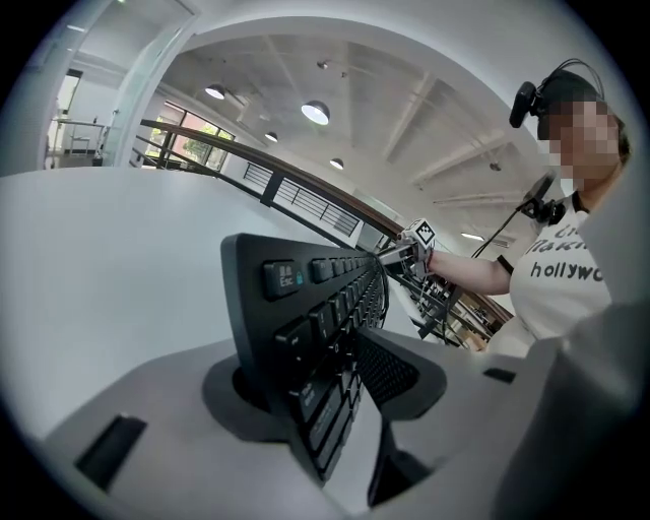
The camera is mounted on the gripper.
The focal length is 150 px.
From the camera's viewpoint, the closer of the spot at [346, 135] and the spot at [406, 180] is the spot at [346, 135].
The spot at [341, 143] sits 5.4 meters from the camera.
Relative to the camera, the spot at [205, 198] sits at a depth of 0.4 meters.
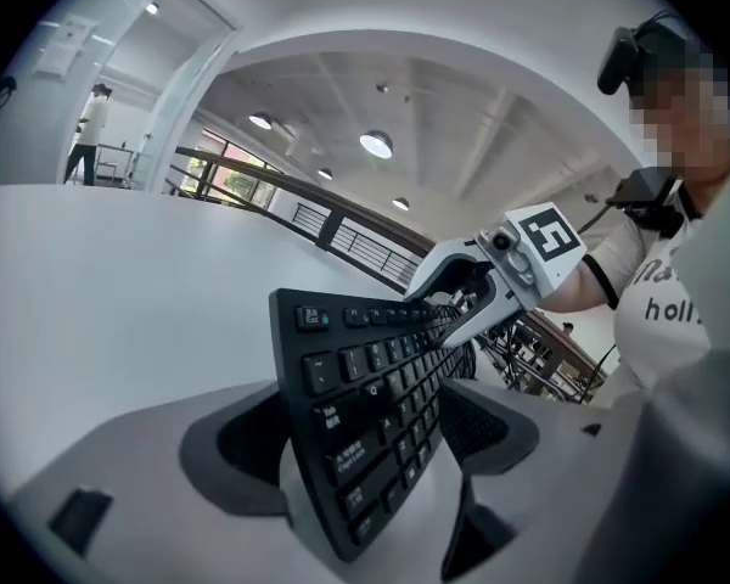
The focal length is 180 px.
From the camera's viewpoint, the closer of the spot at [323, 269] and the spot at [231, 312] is the spot at [231, 312].
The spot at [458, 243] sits 0.2 meters from the camera.
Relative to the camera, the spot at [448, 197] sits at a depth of 5.8 meters.
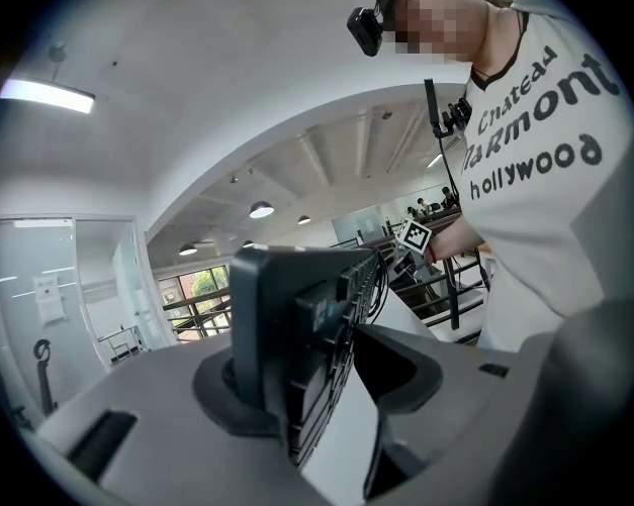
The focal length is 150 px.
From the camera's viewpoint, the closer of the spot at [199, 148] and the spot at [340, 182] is the spot at [199, 148].
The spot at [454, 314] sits 1.0 meters from the camera.
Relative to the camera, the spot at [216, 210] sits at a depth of 4.7 meters.
